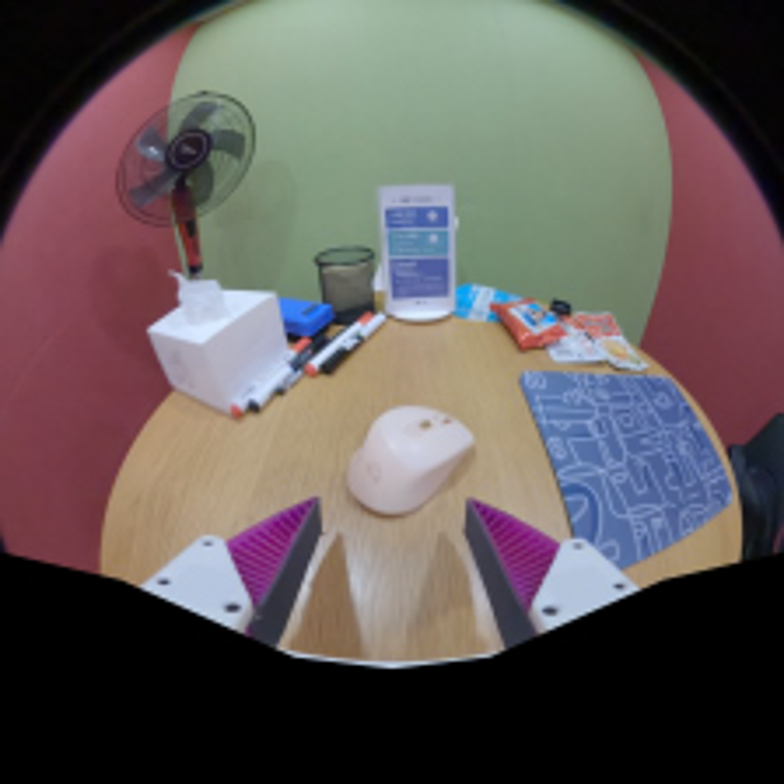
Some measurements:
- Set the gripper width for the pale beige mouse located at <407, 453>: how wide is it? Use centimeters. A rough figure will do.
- Roughly 7 cm.
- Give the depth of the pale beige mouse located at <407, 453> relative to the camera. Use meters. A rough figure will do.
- Its depth is about 0.22 m.
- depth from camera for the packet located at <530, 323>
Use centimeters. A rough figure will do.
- The packet located at <530, 323> sits about 40 cm away.
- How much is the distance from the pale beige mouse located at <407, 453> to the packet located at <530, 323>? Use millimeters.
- Around 290 mm, point to point.
